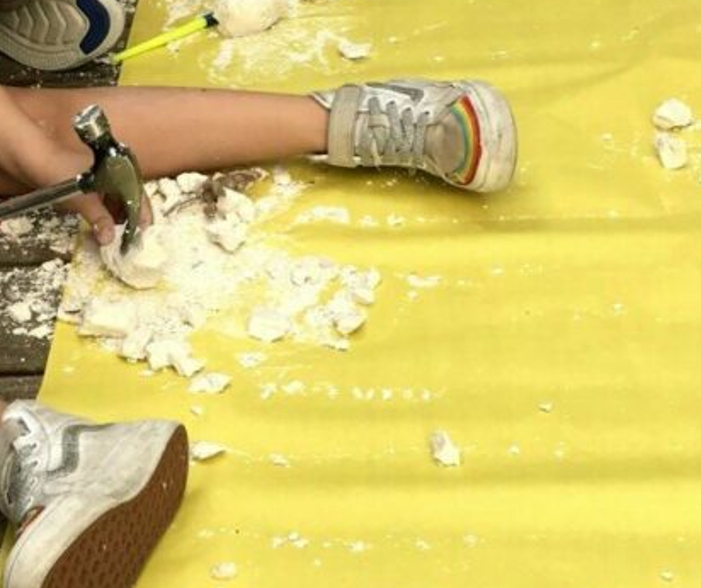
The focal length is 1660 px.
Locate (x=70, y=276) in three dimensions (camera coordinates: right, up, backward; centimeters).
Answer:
(-30, 2, -178)

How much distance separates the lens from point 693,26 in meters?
2.16

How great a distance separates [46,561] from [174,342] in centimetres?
40

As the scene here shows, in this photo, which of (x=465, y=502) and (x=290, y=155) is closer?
(x=465, y=502)

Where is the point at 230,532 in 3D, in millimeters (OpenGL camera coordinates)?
(-107, -212, -1491)

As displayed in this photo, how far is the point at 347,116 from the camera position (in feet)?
6.14

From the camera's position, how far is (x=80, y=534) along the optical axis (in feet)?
4.40

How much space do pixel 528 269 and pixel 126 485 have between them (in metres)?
0.58

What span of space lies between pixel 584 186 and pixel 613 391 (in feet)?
1.12

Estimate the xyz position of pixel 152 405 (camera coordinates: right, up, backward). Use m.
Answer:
(-0.19, -0.11, -1.62)

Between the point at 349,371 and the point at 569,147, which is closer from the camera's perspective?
the point at 349,371

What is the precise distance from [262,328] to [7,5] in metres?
0.70

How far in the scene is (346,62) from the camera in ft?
6.97

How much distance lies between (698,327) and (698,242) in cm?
14

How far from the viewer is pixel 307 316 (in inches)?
67.9

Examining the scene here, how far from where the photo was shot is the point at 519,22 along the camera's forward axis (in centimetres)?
219

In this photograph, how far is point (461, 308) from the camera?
1.74 metres

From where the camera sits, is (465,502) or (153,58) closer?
(465,502)

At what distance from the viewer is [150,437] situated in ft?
4.74

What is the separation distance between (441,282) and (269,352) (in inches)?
8.3

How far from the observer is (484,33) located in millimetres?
2169
